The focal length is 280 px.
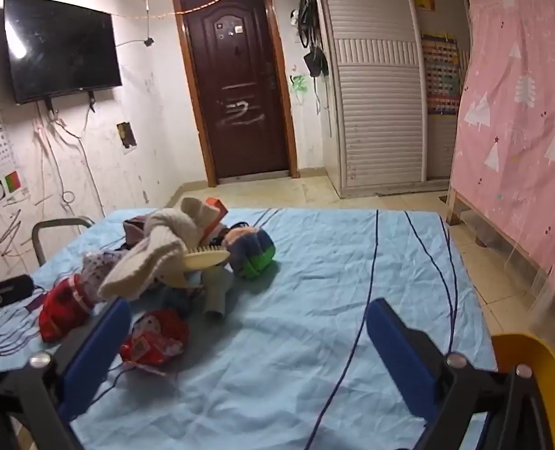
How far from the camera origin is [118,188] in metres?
1.633

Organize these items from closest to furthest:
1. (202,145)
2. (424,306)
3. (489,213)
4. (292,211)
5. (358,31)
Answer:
(424,306) < (292,211) < (489,213) < (358,31) < (202,145)

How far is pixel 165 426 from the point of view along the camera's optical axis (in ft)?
0.485

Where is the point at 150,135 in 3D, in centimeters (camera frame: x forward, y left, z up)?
(214.6, 105.9, 76.5)

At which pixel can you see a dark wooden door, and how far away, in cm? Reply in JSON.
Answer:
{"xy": [242, 99], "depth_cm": 253.1}

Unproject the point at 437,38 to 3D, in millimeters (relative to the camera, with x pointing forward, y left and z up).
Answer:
(1649, -1345, 1481)

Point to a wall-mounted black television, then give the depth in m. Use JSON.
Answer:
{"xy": [57, 48], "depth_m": 0.872}

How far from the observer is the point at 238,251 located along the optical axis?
288mm

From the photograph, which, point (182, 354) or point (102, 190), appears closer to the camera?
point (182, 354)

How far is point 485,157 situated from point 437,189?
992mm

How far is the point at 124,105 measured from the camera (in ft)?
5.631

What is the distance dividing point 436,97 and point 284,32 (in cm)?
142.8

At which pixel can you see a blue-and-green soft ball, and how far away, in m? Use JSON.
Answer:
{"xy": [254, 251], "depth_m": 0.291}

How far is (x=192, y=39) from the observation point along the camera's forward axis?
7.236ft

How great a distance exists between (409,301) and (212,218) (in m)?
0.220

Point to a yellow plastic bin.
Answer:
(553,391)

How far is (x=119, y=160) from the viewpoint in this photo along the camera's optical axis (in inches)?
65.07

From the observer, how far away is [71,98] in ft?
3.664

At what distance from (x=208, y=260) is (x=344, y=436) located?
0.626ft

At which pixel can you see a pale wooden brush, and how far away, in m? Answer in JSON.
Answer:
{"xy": [203, 263], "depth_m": 0.256}

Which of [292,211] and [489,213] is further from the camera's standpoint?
[489,213]

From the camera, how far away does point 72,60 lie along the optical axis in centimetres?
100.5
